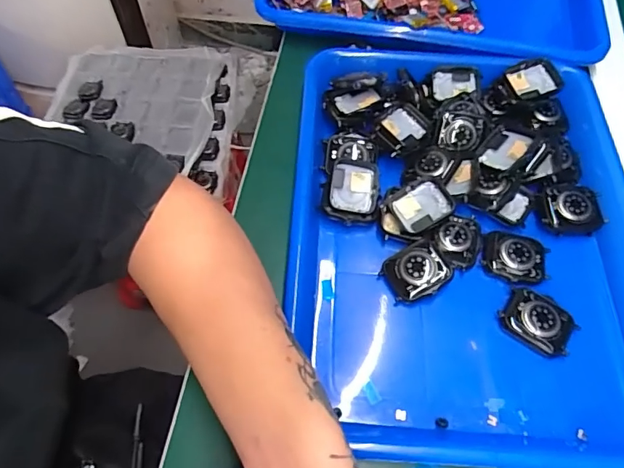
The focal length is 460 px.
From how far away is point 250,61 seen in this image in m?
1.457

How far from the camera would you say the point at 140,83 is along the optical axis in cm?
81.6

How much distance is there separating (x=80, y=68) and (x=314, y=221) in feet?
2.239

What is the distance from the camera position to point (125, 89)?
786mm

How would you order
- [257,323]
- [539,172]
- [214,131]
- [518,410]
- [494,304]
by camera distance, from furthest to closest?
[214,131], [539,172], [494,304], [518,410], [257,323]

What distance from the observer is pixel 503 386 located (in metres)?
0.304

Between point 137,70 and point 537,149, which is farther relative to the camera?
point 137,70

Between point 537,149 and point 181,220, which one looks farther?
point 537,149

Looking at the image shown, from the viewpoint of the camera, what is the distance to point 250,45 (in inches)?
58.24

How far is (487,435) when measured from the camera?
28.4 cm

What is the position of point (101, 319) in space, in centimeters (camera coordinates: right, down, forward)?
(-50.2, 20.3, 107.3)

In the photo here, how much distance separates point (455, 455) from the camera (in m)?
0.262

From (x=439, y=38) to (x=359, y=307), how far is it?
0.861ft

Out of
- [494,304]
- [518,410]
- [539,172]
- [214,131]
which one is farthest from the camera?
[214,131]

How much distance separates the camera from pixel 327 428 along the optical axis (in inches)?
8.48

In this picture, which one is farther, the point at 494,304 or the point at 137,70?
the point at 137,70

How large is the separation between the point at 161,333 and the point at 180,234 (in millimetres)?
891

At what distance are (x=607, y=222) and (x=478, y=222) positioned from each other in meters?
0.093

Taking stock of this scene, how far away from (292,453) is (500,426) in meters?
0.151

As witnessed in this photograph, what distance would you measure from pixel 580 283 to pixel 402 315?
0.430 feet

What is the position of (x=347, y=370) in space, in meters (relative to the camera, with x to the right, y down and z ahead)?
(0.024, 0.091, 0.305)

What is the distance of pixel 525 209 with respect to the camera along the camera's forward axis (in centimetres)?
36.2

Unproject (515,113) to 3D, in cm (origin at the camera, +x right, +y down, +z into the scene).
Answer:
(17.5, -10.3, 39.9)
